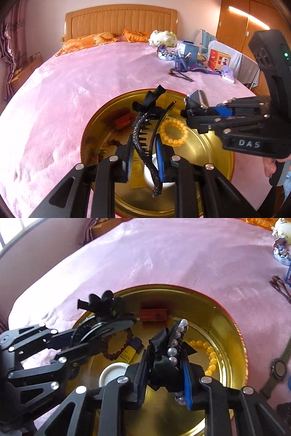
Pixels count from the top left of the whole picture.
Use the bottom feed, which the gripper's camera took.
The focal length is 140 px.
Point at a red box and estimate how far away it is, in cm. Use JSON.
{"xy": [153, 314], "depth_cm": 27.6}
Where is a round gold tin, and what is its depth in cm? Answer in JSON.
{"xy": [230, 349], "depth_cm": 19.2}
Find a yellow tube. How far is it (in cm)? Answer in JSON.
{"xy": [128, 353], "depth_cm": 23.7}
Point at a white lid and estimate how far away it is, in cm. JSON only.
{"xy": [112, 375], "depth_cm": 16.6}
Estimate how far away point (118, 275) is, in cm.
42.7
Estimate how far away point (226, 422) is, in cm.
4.3
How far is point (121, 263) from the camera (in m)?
0.481
